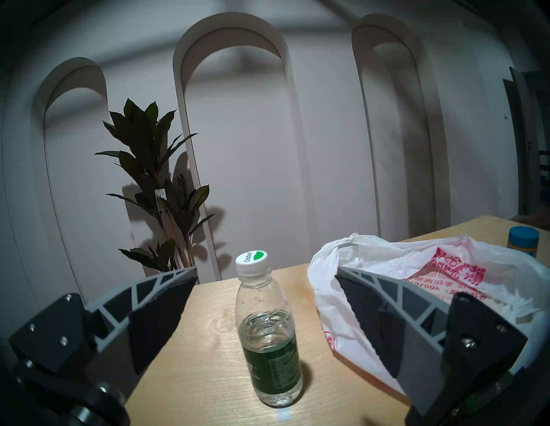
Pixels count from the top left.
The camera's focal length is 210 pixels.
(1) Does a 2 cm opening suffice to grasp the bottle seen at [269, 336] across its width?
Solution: no
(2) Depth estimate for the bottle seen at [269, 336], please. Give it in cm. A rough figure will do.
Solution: 19 cm
